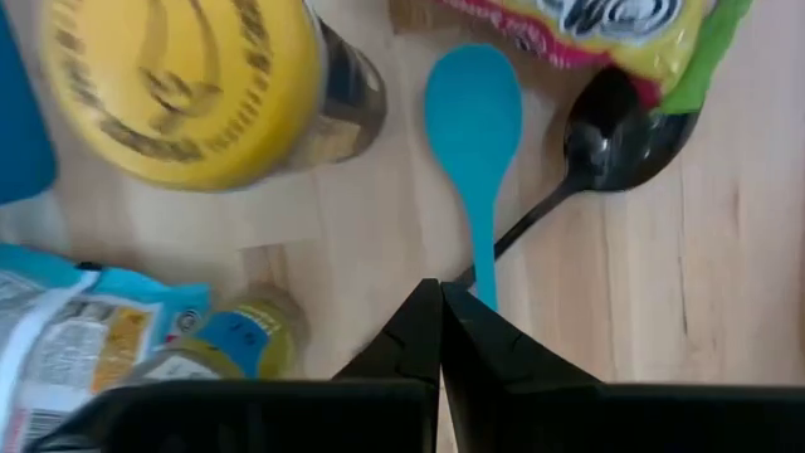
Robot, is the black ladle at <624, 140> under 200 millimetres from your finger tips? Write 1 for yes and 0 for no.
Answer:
1
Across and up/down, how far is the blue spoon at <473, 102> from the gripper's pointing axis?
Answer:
16 millimetres to the right, then 46 millimetres up
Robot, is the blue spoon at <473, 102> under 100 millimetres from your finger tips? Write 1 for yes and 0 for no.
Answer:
1
